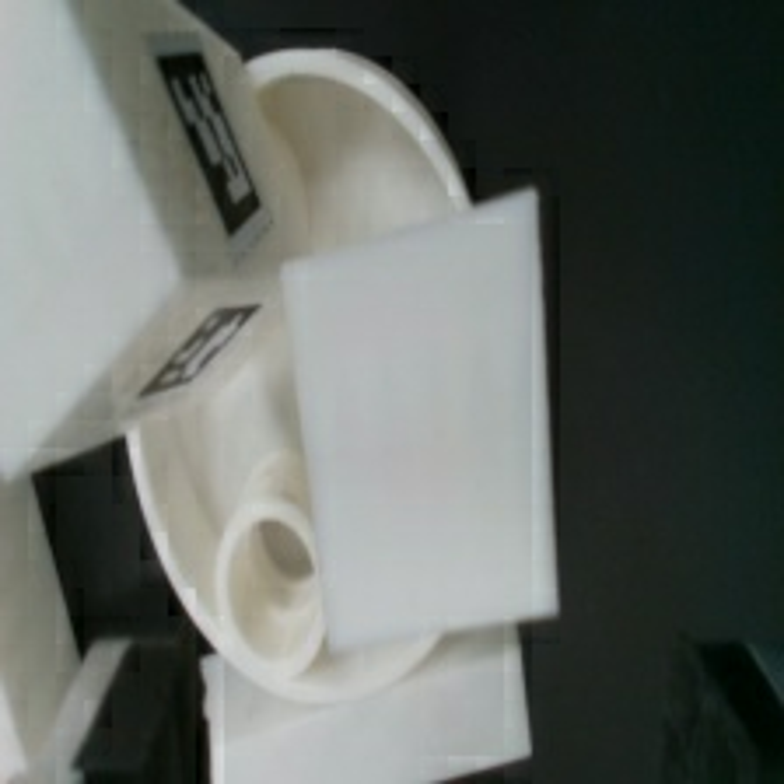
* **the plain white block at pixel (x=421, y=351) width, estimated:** 3.3 cm
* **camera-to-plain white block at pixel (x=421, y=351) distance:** 7.6 cm
